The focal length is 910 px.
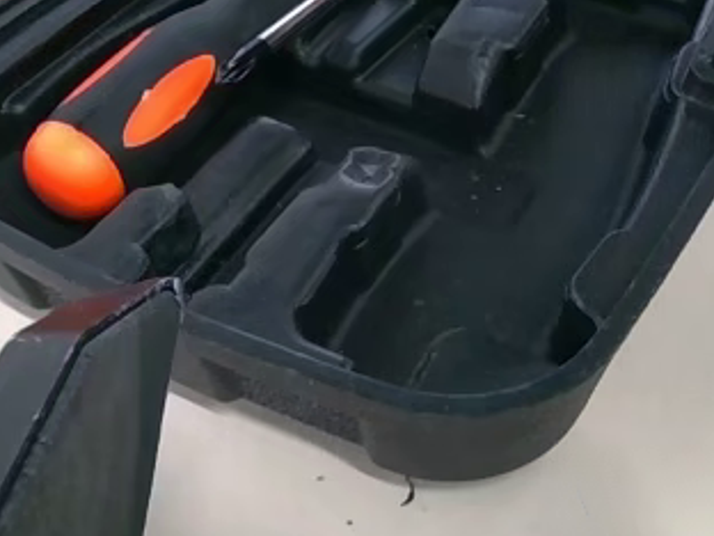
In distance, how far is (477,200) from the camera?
0.20 metres

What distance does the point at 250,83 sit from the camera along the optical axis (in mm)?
213

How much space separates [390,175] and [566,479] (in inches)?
2.63

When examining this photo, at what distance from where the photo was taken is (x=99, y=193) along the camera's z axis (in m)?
0.19

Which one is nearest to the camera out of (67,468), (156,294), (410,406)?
(67,468)

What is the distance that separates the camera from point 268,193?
191 millimetres

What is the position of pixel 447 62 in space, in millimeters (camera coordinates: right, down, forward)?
(20, -46, 203)

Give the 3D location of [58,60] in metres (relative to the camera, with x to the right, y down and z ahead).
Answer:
(-0.066, -0.046, 0.205)

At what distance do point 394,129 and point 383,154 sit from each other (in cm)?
3.1

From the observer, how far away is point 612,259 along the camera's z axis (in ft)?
0.52

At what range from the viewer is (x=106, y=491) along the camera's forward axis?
0.08m

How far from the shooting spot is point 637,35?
0.761 ft

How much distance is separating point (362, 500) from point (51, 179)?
89mm

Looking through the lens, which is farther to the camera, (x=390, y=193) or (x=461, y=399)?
(x=390, y=193)

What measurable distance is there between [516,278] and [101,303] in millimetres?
107

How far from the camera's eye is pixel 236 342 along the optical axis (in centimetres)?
15.2

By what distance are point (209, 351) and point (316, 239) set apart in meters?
0.03

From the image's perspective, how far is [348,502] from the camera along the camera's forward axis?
0.16 metres

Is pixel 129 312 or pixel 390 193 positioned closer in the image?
pixel 129 312

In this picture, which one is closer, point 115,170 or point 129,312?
point 129,312

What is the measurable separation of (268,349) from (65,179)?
0.209 ft

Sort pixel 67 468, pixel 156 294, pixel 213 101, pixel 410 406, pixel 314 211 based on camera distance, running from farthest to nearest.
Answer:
pixel 213 101 > pixel 314 211 > pixel 410 406 > pixel 156 294 > pixel 67 468

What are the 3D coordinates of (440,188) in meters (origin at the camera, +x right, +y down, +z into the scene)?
(0.018, -0.018, 0.199)
